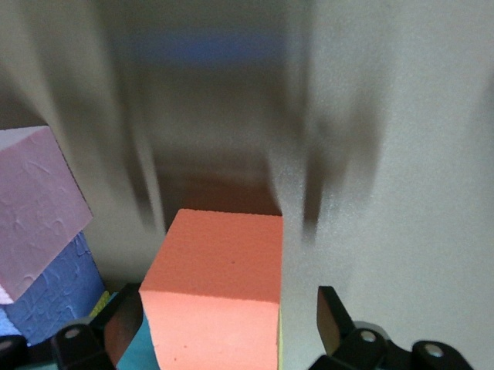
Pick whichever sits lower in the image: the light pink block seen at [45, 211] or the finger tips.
The finger tips

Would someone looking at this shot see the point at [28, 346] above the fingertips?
No

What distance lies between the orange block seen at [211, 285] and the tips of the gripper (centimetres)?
Roughly 4.8 cm

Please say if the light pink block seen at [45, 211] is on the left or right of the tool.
Left

